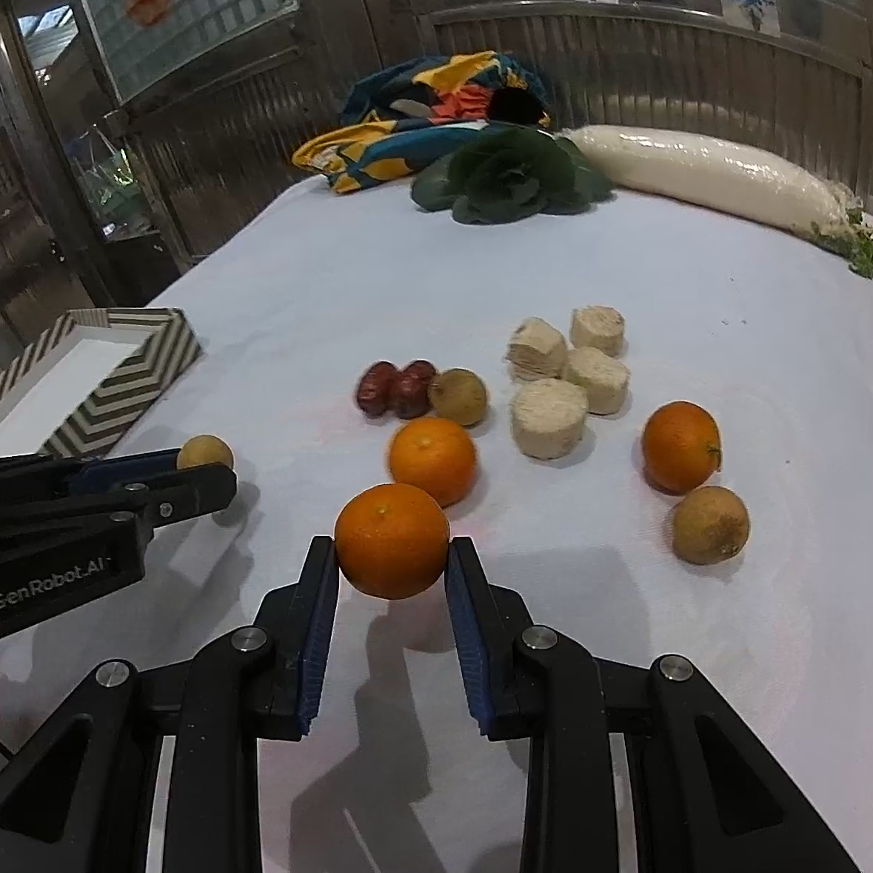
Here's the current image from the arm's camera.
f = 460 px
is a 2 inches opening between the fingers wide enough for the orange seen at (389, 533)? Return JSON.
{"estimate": true}
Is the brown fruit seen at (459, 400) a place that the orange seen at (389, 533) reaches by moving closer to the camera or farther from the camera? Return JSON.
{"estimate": "farther"}
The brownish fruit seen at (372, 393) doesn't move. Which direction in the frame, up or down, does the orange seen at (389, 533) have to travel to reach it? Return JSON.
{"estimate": "up"}
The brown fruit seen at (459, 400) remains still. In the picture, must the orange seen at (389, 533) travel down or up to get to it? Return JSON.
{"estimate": "up"}
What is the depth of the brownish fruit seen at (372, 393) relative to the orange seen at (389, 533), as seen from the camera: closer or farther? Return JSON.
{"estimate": "farther"}
